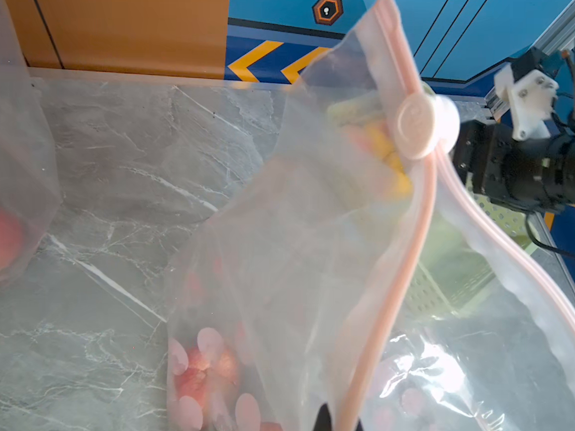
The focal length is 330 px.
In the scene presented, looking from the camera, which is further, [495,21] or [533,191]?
[495,21]

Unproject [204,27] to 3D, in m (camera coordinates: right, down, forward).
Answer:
(-0.105, -0.233, 0.480)

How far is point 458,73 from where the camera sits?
63.8 cm

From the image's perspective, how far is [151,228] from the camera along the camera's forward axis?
0.408 m

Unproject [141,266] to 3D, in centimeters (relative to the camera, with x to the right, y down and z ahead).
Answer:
(-15.2, 5.3, 38.9)

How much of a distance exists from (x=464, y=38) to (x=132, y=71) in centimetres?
54.0

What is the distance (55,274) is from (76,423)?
0.439ft

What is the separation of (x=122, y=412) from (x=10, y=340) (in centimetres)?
11.6

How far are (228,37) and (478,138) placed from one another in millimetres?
365

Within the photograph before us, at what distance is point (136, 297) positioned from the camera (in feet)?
1.227

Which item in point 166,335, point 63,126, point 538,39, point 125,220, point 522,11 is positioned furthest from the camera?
point 538,39

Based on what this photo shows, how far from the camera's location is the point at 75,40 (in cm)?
47.0

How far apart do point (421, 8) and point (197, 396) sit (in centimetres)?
56.7

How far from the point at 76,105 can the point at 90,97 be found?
0.019 meters

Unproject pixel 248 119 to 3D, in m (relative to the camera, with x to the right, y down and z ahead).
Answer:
(-0.051, -0.129, 0.506)

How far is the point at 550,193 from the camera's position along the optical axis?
253mm

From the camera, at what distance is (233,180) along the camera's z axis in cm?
45.7

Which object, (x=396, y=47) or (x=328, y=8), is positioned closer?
(x=396, y=47)

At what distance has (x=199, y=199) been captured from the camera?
43.5cm

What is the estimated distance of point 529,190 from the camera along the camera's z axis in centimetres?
27.1

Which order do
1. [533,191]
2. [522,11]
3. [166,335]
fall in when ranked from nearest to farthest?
1. [533,191]
2. [166,335]
3. [522,11]

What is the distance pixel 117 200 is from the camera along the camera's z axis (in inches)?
16.35

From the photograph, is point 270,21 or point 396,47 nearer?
point 396,47
